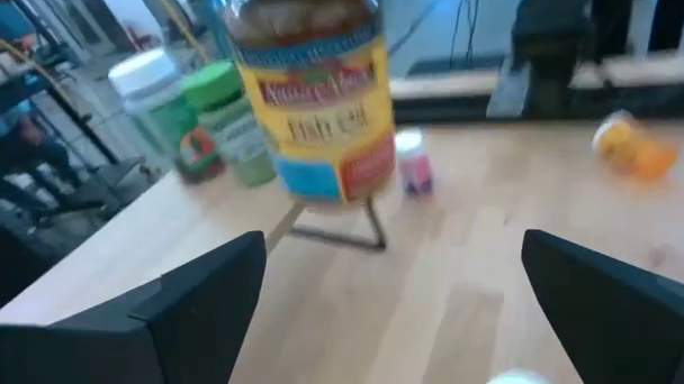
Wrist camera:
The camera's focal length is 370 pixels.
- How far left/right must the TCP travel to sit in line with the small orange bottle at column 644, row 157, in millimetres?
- 284 millimetres to the right, approximately.
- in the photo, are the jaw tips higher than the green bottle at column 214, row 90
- No.
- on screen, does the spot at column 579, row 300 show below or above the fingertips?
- In the image, the spot at column 579, row 300 is below the fingertips.
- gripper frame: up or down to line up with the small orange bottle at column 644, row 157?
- Go down.
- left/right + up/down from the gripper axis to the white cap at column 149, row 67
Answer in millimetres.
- Aligning the claw with the white cap at column 149, row 67 in the gripper frame takes 198 millimetres to the left and 44 millimetres up.
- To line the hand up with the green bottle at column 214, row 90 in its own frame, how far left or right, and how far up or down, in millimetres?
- Move 123 millimetres to the left and 29 millimetres up.
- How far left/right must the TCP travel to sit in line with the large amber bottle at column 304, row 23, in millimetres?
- 34 millimetres to the left, approximately.
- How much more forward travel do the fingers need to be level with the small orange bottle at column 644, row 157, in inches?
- 10.6 inches more.
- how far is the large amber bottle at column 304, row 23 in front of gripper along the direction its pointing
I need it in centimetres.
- About 6.0 centimetres, forward only.
